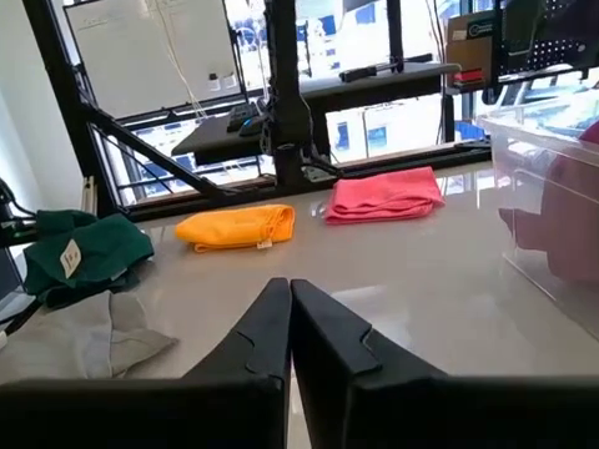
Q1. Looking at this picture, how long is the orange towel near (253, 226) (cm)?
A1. 16.9

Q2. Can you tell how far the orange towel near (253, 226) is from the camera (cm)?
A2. 57.2

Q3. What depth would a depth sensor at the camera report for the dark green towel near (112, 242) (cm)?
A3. 54.1

